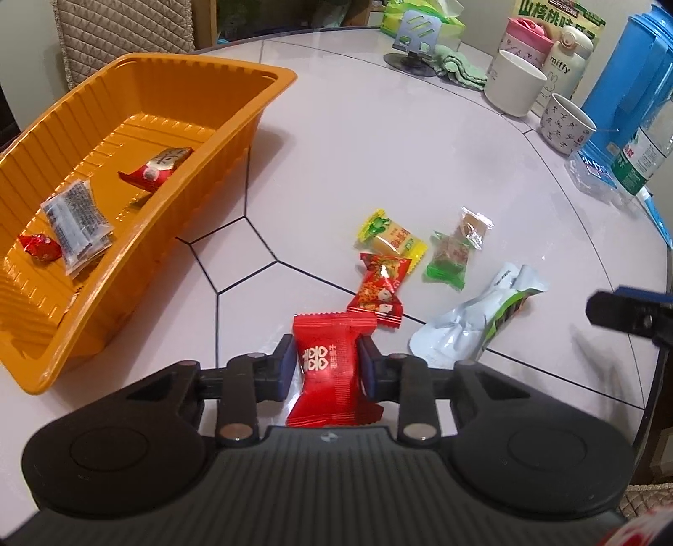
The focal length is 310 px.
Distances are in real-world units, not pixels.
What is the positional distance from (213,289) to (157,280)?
4.1 centimetres

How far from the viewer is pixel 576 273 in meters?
0.240

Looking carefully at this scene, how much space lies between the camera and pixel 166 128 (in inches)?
10.19

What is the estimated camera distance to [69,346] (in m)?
0.093

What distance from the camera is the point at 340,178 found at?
0.252 m

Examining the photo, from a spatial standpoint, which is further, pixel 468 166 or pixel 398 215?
pixel 468 166

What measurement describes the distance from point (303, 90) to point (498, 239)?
0.876ft

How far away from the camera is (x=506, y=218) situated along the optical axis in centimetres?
25.9

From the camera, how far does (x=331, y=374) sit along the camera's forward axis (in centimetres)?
13.9

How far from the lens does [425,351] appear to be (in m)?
0.184

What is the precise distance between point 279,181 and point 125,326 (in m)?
0.159

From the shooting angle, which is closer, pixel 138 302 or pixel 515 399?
pixel 515 399

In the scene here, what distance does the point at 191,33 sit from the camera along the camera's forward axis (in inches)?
28.33

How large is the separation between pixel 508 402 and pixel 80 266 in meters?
0.239

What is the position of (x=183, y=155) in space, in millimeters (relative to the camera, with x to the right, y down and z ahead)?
(-104, -79, 198)

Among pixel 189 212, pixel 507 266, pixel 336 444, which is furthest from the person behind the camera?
pixel 507 266

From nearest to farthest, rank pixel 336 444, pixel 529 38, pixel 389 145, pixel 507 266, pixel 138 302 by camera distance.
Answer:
pixel 336 444, pixel 138 302, pixel 507 266, pixel 389 145, pixel 529 38

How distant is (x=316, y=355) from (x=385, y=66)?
434 millimetres

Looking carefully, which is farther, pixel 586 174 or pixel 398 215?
pixel 586 174

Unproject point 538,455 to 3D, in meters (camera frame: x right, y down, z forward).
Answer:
(0.042, 0.038, 0.043)

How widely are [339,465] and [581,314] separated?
28.4 cm

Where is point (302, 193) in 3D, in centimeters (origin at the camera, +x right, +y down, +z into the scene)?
(-2.1, -5.5, 23.8)

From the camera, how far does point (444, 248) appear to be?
210mm
